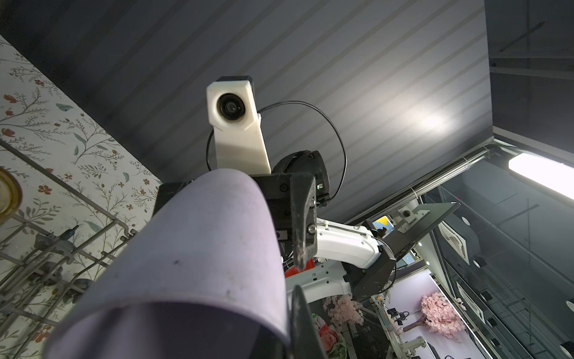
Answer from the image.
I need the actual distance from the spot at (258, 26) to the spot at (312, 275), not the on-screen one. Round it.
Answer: I get 54 cm.
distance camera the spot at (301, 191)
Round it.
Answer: 16 cm or so.
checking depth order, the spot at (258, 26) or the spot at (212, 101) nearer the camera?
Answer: The spot at (212, 101) is in front.
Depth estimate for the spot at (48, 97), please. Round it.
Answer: Looks like 43 cm.
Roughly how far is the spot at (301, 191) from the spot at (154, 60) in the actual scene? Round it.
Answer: 54 cm or so.
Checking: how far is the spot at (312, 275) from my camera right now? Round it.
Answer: It's 43 cm away.
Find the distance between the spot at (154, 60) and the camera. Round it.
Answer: It's 49 cm away.
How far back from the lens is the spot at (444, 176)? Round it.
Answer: It's 71 cm away.
